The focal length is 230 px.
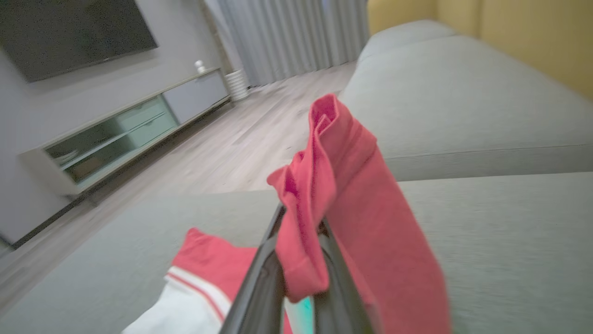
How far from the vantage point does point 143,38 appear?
2165mm

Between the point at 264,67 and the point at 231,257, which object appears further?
the point at 264,67

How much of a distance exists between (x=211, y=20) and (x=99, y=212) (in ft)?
8.496

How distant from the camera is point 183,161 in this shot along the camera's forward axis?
1827 millimetres

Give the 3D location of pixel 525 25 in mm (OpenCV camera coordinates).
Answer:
(696, -487, 646)

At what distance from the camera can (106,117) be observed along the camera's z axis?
1.637m

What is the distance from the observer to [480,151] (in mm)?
378

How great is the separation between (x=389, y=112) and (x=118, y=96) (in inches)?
95.91

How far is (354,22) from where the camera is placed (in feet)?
9.569

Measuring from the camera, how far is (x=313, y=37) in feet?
10.419

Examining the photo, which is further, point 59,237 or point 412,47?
point 59,237

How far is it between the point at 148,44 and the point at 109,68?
488 mm

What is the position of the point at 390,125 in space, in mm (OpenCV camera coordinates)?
(200, -128, 489)

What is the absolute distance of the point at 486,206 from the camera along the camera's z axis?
0.240 meters

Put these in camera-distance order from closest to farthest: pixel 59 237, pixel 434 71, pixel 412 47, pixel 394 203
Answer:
pixel 394 203
pixel 434 71
pixel 412 47
pixel 59 237

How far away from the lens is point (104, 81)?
6.258 ft

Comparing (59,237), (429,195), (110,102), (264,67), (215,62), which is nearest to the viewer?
(429,195)

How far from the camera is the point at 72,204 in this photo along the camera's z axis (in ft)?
5.622

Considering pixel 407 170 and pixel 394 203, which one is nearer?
pixel 394 203

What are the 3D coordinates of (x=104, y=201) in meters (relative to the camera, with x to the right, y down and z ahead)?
(-1.413, 0.121, 1.638)

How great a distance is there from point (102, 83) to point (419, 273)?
8.686ft

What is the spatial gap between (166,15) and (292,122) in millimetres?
2099

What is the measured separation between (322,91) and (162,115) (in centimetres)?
153.2
